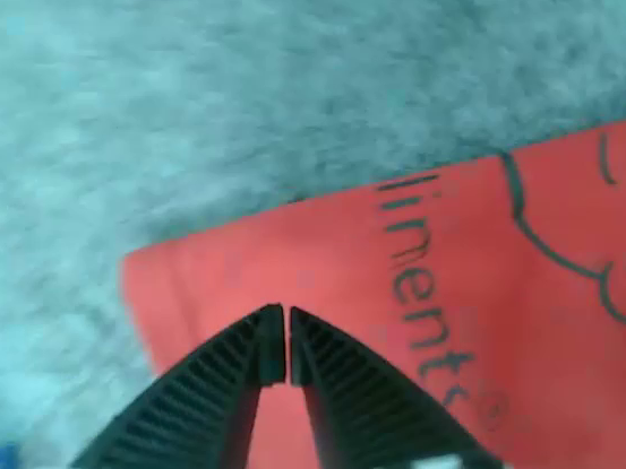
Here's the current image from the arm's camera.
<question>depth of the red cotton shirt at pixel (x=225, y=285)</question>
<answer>16 cm</answer>
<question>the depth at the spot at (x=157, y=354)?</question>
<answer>16 cm</answer>
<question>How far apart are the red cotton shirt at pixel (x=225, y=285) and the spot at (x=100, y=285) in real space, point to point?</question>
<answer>4 cm</answer>
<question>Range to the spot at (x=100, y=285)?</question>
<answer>17 cm</answer>
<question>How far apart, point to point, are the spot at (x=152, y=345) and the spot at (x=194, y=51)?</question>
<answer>9 cm</answer>
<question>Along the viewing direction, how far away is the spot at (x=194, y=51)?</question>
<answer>15 cm</answer>
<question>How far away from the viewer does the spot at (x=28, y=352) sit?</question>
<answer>17 cm</answer>
